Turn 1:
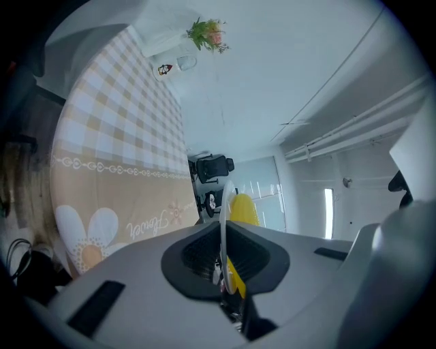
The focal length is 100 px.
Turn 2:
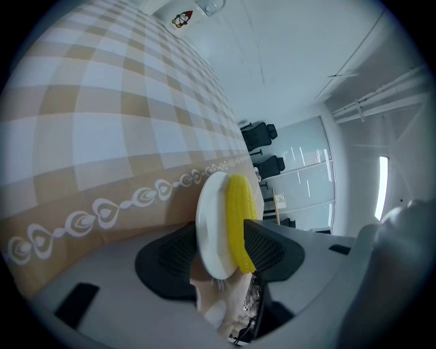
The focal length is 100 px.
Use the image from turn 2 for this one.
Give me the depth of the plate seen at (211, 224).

Approx. 0.10 m.

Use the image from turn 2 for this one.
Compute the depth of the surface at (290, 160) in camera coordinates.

Approx. 1.97 m.

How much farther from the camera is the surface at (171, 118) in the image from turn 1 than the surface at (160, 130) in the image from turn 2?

0.39 m.

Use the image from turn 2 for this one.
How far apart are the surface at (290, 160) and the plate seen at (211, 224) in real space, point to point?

Approx. 2.44 m.

